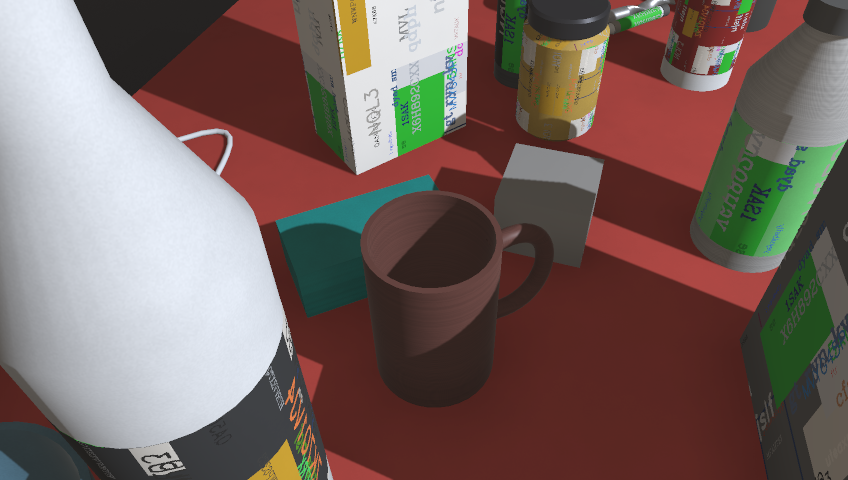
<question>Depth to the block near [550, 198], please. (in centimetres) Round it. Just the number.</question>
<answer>40</answer>
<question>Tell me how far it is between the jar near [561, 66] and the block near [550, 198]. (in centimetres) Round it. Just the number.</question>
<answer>11</answer>
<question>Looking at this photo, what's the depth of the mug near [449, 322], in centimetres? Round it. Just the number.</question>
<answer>30</answer>
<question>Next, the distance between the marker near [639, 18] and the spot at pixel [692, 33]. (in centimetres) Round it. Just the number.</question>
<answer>11</answer>
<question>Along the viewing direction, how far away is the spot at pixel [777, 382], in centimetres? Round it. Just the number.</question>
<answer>32</answer>
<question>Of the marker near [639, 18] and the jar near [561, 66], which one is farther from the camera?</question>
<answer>marker</answer>
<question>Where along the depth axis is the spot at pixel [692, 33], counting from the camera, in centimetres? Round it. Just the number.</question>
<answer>52</answer>
